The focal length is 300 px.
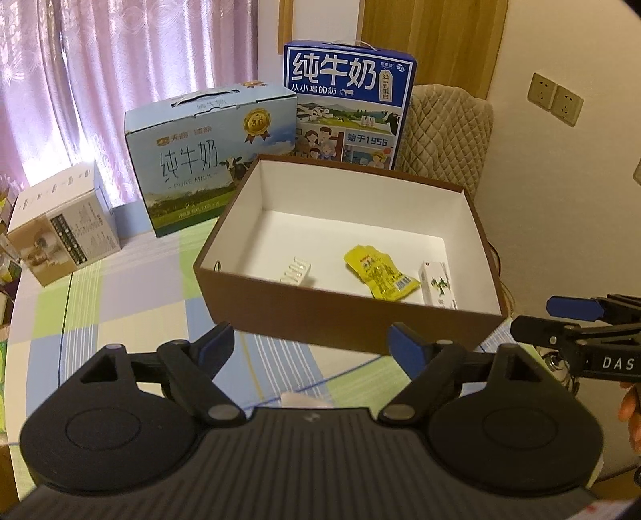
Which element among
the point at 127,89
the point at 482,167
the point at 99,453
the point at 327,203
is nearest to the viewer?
the point at 99,453

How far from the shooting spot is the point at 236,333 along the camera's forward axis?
36.8cm

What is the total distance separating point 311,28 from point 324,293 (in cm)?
73.3

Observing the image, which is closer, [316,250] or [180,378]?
[180,378]

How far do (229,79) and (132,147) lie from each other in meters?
1.022

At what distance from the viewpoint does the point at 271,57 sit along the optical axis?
970mm

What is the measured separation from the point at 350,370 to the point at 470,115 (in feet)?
2.460

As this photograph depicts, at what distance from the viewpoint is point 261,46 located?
3.334ft

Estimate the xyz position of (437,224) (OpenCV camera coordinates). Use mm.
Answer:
(219, -54, 492)

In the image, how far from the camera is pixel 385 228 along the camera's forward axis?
0.520 metres

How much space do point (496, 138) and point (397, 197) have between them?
0.601 meters

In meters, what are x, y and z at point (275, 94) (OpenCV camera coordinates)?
(-0.059, -0.255, 0.425)

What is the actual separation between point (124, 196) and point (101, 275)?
1176 mm

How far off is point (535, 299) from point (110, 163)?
1845 millimetres

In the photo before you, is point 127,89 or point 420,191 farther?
point 127,89

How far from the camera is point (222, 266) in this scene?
376 mm

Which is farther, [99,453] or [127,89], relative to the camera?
[127,89]

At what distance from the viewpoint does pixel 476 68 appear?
2.084 ft

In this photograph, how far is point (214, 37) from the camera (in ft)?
3.140

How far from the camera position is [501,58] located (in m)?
0.618

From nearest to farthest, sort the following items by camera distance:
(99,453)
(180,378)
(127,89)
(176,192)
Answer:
(99,453) → (180,378) → (176,192) → (127,89)

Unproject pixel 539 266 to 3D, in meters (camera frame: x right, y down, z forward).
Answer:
(0.710, 0.036, 0.739)

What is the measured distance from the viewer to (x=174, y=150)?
0.385 meters
